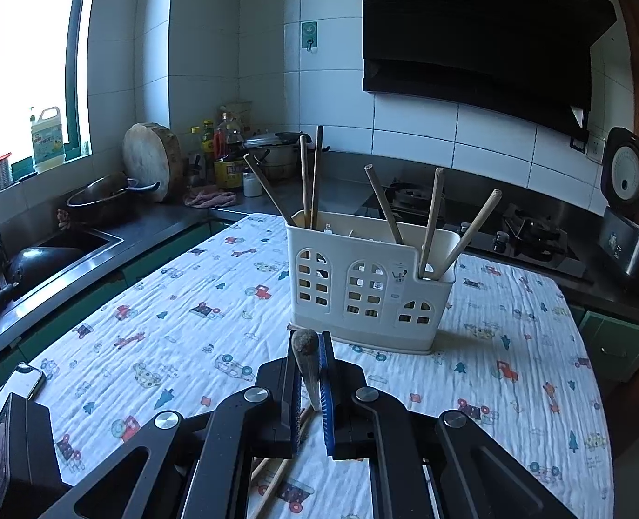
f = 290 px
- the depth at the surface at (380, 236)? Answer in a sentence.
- From the lens, the surface at (380, 236) is about 13.4 in away.
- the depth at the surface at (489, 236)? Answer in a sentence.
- From the lens, the surface at (489, 236) is about 28.5 in away.
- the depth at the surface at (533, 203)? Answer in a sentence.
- From the lens, the surface at (533, 203) is about 34.4 in away.
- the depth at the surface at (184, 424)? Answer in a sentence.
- From the lens, the surface at (184, 424) is about 2.4 in away.
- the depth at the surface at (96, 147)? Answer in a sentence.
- From the lens, the surface at (96, 147) is about 32.4 in away.
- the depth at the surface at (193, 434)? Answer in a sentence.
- From the lens, the surface at (193, 434) is about 2.5 in away.
